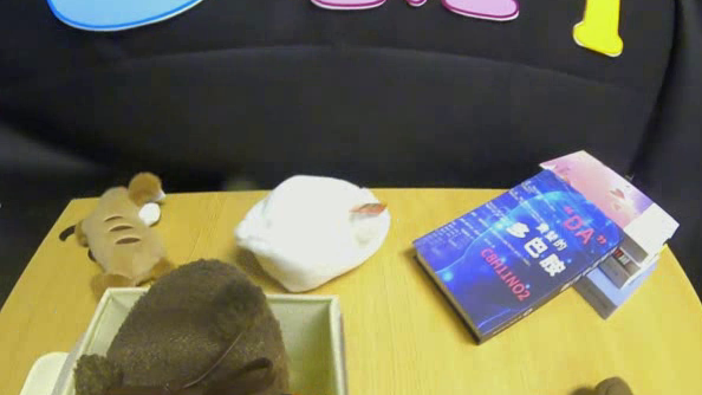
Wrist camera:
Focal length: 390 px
I'm trying to figure out how much farther back pixel (x=417, y=58) is than the desk at (x=454, y=370). Any idea (inches)? Use a full sentence.
=> Relative to the desk at (x=454, y=370), pixel (x=417, y=58) is further back by 8.2 inches.
I'm trying to figure out how much farther back pixel (x=467, y=168) is than pixel (x=251, y=220). Any idea (inches)? Use a full sentence.
=> Relative to pixel (x=251, y=220), pixel (x=467, y=168) is further back by 12.3 inches.
I'm trying to figure out how much farther back pixel (x=547, y=136) is than pixel (x=267, y=277). Any idea (inches)? Use a full sentence.
=> Relative to pixel (x=267, y=277), pixel (x=547, y=136) is further back by 10.3 inches.
